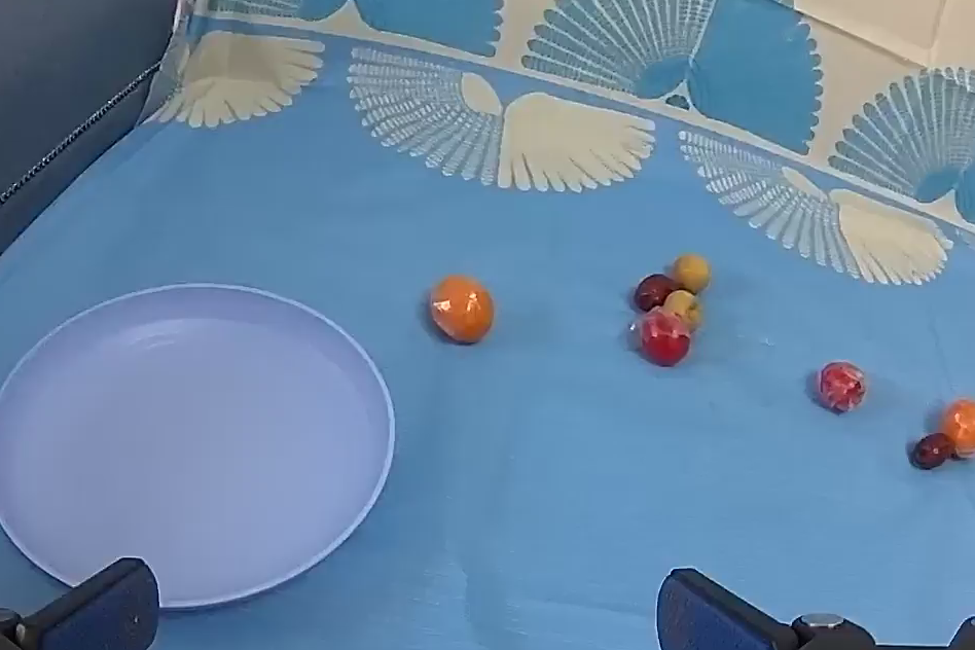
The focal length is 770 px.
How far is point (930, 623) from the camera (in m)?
0.328
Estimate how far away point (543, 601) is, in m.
0.333
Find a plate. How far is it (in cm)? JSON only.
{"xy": [207, 431], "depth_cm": 37.8}
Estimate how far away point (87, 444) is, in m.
0.360
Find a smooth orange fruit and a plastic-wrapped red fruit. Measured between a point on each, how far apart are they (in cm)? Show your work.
Smooth orange fruit: pixel (464, 311), depth ≈ 44.3 cm
Plastic-wrapped red fruit: pixel (840, 385), depth ≈ 42.4 cm
Difference in the image plane ≈ 24.0 cm
Depth difference = 44.3 - 42.4 = 1.9 cm
Total distance = √(difference in the image plane² + depth difference²) = √(24.0² + 1.9²) = 24.1 cm
